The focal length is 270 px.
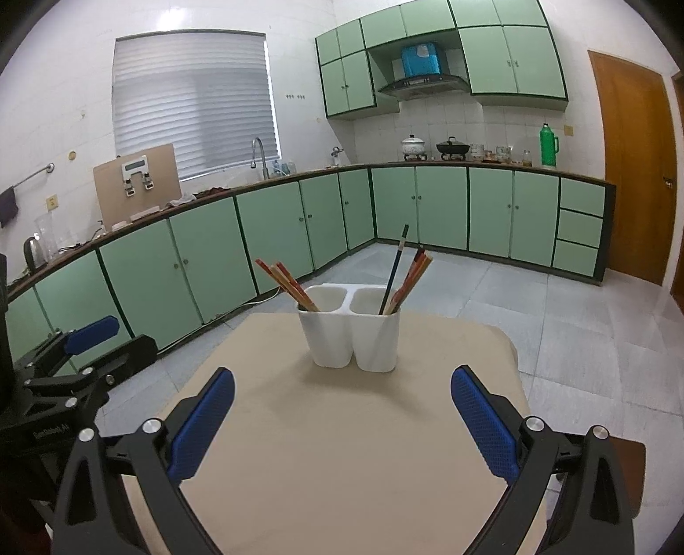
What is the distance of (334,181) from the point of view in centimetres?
209.2

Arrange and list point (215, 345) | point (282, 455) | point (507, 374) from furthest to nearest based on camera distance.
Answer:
point (215, 345) → point (507, 374) → point (282, 455)

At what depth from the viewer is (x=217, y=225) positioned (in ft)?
4.788

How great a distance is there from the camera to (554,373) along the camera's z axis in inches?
33.54

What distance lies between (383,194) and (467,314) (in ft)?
4.836

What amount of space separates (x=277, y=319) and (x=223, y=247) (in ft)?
3.659

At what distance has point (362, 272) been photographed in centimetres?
205.6

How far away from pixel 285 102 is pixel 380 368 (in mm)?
2611

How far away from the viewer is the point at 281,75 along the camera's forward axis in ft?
6.678

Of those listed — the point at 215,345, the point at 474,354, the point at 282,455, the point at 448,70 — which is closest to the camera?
the point at 282,455

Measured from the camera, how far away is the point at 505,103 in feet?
5.447

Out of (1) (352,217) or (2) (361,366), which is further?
(1) (352,217)

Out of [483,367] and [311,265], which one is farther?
[311,265]

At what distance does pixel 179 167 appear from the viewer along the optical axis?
1630 mm

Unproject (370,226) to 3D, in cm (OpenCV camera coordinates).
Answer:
(28.0, -50.0, 259.8)

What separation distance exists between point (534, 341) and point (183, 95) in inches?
110.40

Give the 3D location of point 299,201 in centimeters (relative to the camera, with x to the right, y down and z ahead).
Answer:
(-30.1, -54.6, 186.1)

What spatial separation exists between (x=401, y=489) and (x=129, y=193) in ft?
5.784

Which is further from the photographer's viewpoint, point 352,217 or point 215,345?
point 352,217

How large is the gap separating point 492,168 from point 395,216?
1022 mm

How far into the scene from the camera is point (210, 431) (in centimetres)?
8.2

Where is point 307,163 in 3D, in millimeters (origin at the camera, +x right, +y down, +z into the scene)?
(-347, -1148, 2519)

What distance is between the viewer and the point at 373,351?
1.278 ft
